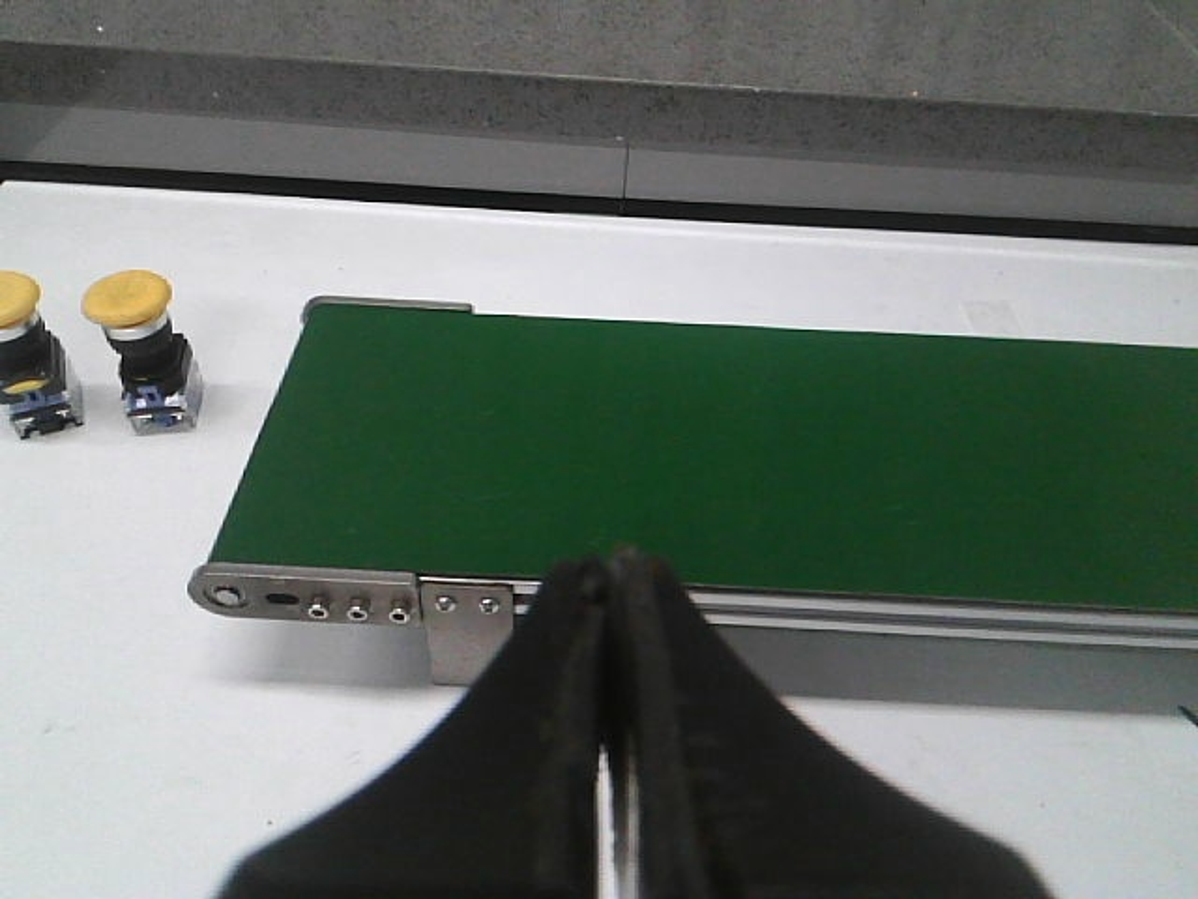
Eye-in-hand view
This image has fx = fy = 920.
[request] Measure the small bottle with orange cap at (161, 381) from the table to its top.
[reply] It stands 3 inches high.
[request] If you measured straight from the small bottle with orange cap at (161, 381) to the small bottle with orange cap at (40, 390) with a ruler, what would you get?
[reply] I'd say 2 inches.
